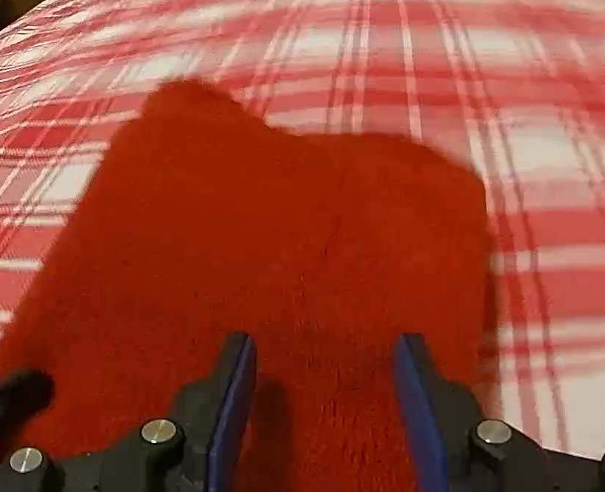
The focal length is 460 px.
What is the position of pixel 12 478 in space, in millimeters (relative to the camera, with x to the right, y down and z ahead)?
(-51, 41, 61)

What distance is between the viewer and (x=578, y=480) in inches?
2.50

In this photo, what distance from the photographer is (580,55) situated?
338 millimetres

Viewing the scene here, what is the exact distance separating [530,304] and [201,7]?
56.8cm

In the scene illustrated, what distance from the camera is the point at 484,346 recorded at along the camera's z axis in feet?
0.582

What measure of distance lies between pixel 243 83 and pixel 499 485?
1.159 ft

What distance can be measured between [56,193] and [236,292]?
8.38 inches

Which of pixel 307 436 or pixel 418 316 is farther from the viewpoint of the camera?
pixel 418 316

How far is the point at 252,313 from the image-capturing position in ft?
0.515

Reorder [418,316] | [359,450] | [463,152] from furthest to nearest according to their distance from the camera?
[463,152], [418,316], [359,450]

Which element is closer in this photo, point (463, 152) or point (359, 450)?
point (359, 450)

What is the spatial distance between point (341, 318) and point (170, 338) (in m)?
0.060

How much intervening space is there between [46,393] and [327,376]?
10.0cm

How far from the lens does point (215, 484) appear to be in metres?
0.070

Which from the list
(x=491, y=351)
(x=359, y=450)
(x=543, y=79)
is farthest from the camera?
(x=543, y=79)

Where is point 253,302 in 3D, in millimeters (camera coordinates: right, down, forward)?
(-17, 20, 160)

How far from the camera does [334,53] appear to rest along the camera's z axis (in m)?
0.376

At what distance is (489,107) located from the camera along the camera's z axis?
0.961 ft

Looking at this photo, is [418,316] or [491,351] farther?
[491,351]

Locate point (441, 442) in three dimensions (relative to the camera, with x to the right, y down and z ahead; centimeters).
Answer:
(2.6, 3.7, 7.7)

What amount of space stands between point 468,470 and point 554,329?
13.2 centimetres

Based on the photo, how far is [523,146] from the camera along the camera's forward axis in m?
0.259

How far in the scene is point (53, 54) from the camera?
1.780ft
